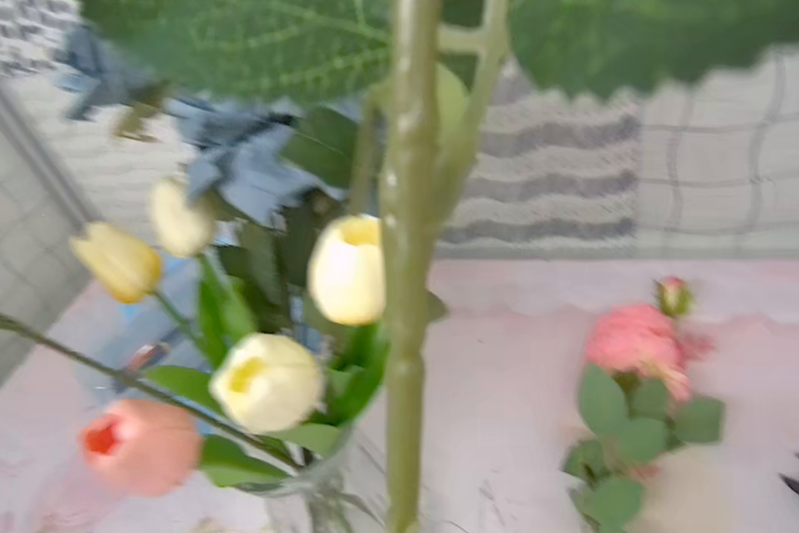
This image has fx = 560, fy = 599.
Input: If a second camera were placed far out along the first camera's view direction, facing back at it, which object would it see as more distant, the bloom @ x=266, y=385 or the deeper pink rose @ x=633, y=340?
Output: The bloom
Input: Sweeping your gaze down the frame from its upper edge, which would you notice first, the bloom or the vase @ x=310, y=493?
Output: The bloom
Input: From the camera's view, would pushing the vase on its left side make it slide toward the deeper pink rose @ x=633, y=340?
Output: Yes
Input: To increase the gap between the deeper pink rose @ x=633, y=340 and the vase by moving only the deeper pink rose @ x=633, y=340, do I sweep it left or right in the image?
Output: Right
